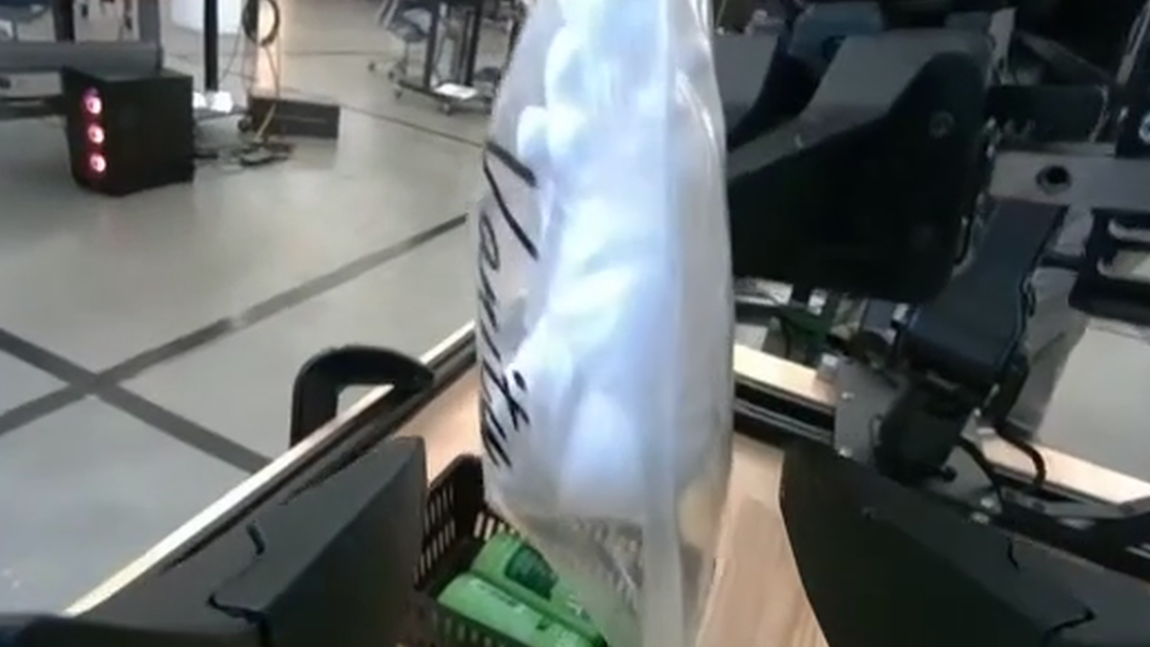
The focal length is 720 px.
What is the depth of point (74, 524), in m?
1.49
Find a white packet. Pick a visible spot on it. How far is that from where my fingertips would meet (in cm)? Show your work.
Where the fingertips would meet: pixel (607, 486), depth: about 11.0 cm
White packet: pixel (597, 213), depth: about 8.0 cm
Forward = object depth - fingertip depth = 8.0 - 11.0 = -3.0 cm
Right of the fingertips: about -0.4 cm
Down from the fingertips: about -3.5 cm
Distance = sqrt(forward^2 + right^2 + down^2) = sqrt((-3.0)^2 + (-0.4)^2 + (-3.5)^2) = 4.6 cm
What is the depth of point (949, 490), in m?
0.56
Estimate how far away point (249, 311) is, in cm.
247.5
